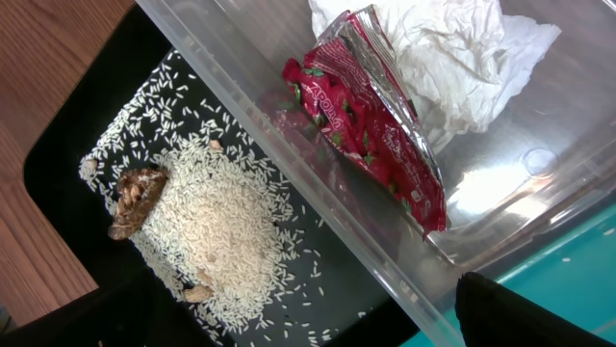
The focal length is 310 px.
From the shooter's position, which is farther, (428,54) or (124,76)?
(124,76)

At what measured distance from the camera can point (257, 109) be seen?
0.416 feet

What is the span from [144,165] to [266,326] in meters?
0.16

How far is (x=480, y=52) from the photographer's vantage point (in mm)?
162

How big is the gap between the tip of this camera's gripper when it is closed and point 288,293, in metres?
0.15

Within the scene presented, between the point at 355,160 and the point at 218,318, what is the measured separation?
18.0cm

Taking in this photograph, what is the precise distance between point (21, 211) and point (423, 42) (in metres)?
0.39

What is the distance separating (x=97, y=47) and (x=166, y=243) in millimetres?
177

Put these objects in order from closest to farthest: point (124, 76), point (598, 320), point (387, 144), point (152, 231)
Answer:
point (387, 144) < point (598, 320) < point (124, 76) < point (152, 231)

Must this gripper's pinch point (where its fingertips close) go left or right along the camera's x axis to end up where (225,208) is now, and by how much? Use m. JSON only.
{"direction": "left", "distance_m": 0.063}

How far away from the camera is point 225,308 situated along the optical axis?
252mm

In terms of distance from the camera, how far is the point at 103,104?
0.25 metres

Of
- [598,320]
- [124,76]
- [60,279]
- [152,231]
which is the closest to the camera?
[598,320]

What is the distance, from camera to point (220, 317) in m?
0.26

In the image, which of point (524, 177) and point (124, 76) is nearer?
point (524, 177)

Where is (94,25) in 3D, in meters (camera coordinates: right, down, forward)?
(-0.182, -0.126, 0.263)

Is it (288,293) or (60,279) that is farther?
(60,279)

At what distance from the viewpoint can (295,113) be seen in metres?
0.19

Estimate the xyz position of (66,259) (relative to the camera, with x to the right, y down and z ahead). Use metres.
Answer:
(-0.232, 0.082, 0.296)

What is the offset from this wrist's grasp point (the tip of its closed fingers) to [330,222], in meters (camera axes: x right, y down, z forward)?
(0.009, -0.015, 0.026)

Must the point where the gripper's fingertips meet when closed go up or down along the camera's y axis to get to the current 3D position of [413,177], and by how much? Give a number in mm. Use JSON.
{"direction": "up", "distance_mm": 32}

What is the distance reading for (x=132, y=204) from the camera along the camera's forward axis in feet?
0.78

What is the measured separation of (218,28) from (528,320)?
0.745 ft

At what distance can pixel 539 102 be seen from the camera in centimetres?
18.4

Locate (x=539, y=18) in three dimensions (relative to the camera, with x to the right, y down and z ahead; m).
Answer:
(0.135, -0.091, 0.181)

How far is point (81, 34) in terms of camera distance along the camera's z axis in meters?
0.27

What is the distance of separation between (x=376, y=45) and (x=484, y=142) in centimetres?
9.1
